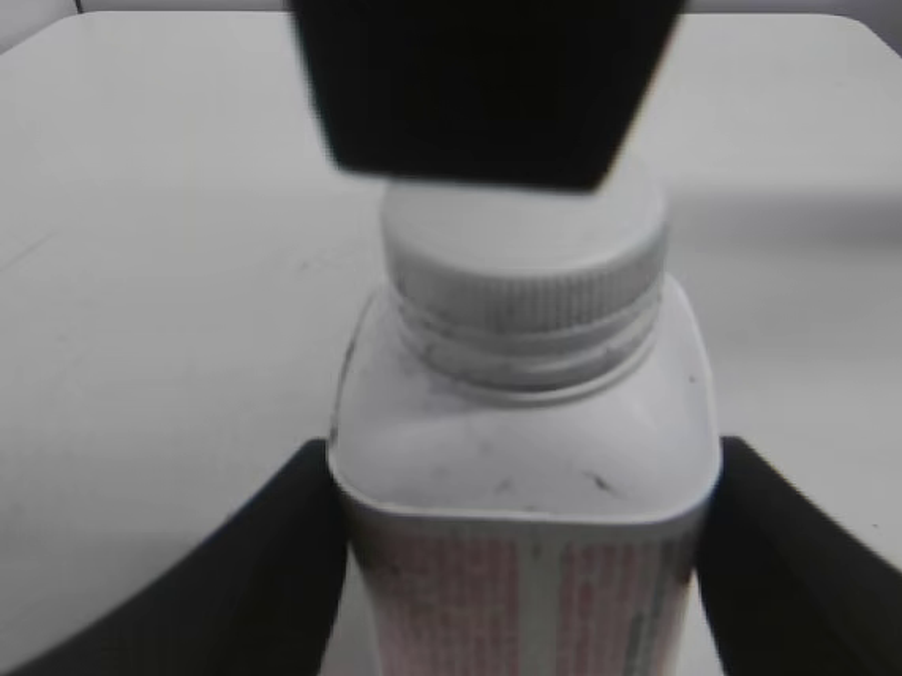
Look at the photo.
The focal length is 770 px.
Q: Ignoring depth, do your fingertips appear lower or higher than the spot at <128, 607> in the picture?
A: higher
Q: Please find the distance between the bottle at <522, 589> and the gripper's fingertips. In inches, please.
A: 0.8 inches
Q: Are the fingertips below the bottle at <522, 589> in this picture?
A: no
